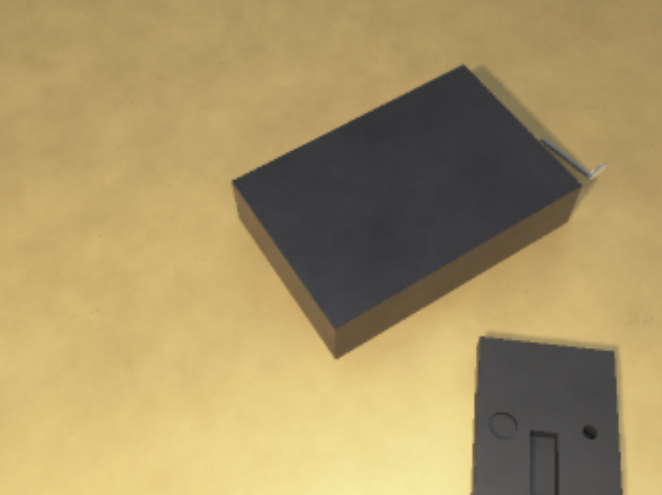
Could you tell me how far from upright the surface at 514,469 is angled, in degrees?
Roughly 90 degrees
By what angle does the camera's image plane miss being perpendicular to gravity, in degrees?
Roughly 31 degrees
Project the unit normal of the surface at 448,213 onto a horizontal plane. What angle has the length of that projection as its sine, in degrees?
Roughly 0 degrees
